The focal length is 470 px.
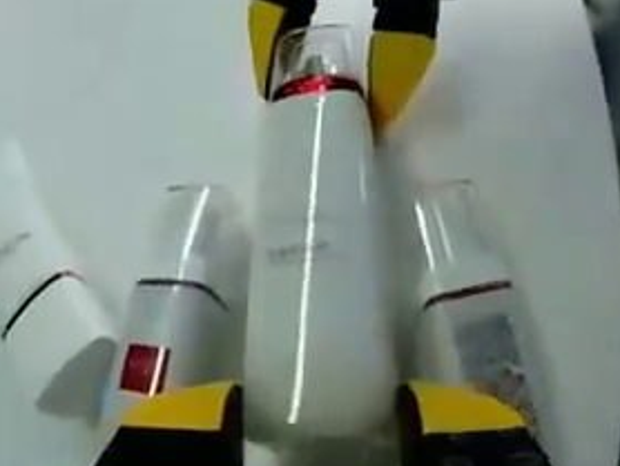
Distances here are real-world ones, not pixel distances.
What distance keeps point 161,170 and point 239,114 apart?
4.7 cm

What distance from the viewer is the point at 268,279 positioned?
0.441ft

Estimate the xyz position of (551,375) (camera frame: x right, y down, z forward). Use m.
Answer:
(0.077, 0.048, 0.135)

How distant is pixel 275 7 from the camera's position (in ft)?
0.640

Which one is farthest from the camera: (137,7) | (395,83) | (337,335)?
(137,7)

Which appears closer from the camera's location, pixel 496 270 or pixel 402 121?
pixel 496 270

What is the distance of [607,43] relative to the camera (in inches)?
8.38

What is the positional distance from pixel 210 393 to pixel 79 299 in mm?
72

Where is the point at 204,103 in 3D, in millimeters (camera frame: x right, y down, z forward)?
(-55, -66, 235)

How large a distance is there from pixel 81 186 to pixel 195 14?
15.2 cm

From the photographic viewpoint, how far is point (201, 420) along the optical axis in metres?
0.089

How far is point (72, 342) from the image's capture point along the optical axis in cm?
13.5

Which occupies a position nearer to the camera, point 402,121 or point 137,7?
point 402,121

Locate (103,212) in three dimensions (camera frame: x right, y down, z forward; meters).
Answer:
(-0.095, -0.007, 0.204)

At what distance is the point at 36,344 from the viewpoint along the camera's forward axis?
13.7cm

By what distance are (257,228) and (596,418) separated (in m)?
0.126

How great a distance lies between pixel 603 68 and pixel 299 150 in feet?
0.607

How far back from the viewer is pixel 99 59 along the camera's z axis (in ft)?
0.933

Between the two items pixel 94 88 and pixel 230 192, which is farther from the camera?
pixel 94 88

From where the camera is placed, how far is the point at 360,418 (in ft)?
0.357

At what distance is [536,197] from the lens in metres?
0.171

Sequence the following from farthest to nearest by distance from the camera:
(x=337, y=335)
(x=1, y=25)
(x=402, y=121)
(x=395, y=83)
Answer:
(x=1, y=25) > (x=402, y=121) > (x=395, y=83) > (x=337, y=335)

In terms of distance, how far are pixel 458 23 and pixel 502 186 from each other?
0.391ft
